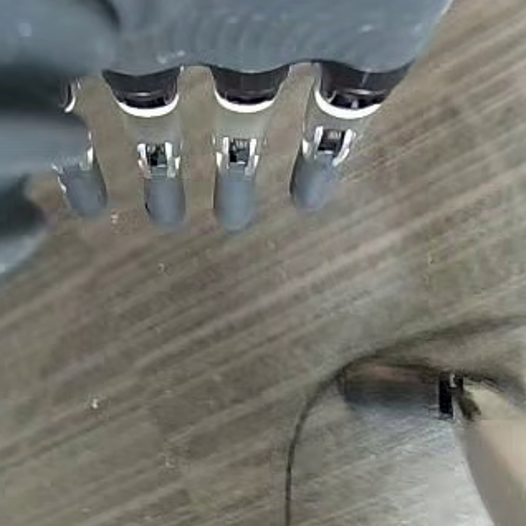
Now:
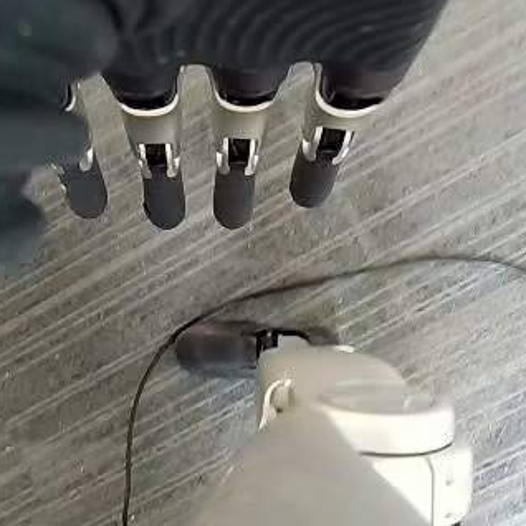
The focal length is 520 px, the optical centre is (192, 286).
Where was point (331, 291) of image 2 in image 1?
[517, 332]
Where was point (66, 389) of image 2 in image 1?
[226, 412]
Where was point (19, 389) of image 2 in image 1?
[179, 408]
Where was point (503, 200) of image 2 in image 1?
out of view
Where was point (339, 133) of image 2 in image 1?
on the gripper
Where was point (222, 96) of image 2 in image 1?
on the gripper
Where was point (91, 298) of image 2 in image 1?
[254, 324]
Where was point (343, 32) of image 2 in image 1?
on the gripper
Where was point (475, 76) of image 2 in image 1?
out of view
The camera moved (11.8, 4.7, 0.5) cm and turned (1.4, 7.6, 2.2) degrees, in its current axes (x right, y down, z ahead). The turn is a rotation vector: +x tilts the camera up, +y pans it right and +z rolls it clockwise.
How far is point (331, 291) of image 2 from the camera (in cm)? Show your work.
Match in image 1: (517, 332)
Lens distortion: small
With the camera's turn undone = (517, 332) rotated by (-1.4, -7.6, -2.2) degrees = (430, 331)
Disparity in x = 430 − 331 = 99 px
Pixels from centre = 430 − 192 = 238 px
Depth = (focal length × move right − pixels from centre × move ahead) / disparity = (520 × 11.8 − 238 × 0.5) / 99 = (6136 − 119) / 99 = 6017 / 99 = 60.8 cm
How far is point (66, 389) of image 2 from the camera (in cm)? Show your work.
Match in image 1: (226, 412)
Lens distortion: small
With the camera's turn undone = (226, 412) rotated by (-1.4, -7.6, -2.2) degrees = (162, 425)
Disparity in x = 162 − 66 = 96 px
Pixels from centre = 162 − 192 = -30 px
Depth = (focal length × move right − pixels from centre × move ahead) / disparity = (520 × 11.8 − (-30) × 0.5) / 96 = (6136 − (-15)) / 96 = 6151 / 96 = 64.1 cm
